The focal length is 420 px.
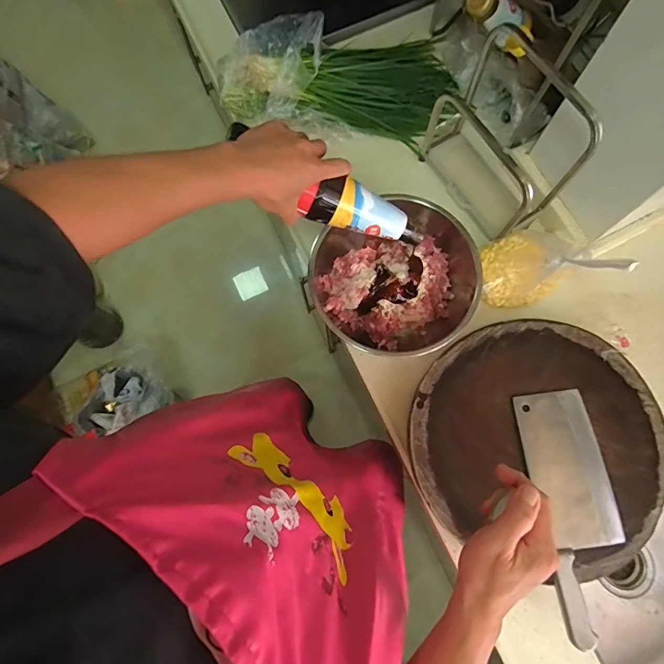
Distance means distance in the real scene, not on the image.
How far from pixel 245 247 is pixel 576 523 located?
1404 millimetres

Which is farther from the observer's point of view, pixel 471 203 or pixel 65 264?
pixel 471 203

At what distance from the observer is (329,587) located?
0.314 metres

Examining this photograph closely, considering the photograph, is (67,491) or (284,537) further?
(284,537)

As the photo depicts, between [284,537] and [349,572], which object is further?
[349,572]

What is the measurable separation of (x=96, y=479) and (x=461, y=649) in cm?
32.9

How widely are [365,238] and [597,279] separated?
0.402m

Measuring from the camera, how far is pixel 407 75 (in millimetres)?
795

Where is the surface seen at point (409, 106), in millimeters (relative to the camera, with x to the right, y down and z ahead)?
(145, -423, 785)

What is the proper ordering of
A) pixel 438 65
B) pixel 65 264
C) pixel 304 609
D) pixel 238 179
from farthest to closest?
pixel 438 65, pixel 238 179, pixel 65 264, pixel 304 609

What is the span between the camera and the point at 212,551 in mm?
228

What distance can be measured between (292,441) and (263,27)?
0.677 m

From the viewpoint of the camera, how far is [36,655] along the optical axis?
0.487 feet

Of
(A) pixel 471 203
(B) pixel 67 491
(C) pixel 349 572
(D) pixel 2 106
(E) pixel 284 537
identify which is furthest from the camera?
(D) pixel 2 106

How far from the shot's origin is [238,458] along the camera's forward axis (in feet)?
1.214

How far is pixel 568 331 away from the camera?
25.69 inches

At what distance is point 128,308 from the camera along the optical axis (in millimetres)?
1602

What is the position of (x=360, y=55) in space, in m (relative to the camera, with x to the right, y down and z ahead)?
(0.055, -0.528, 0.799)

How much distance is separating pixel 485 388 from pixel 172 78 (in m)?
2.050

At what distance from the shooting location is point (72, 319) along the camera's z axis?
33.7 cm

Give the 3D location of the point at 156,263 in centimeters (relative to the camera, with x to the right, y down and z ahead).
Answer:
(-69.8, -27.4, 166.0)

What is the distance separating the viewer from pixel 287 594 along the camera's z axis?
0.256 meters

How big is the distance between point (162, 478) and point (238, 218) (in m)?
1.528
